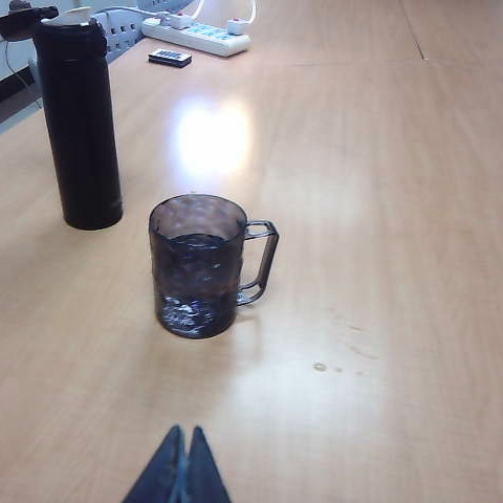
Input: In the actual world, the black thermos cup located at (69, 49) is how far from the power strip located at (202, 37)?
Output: 791 mm.
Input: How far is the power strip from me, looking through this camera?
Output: 1131 mm.
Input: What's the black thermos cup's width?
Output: 61 mm.
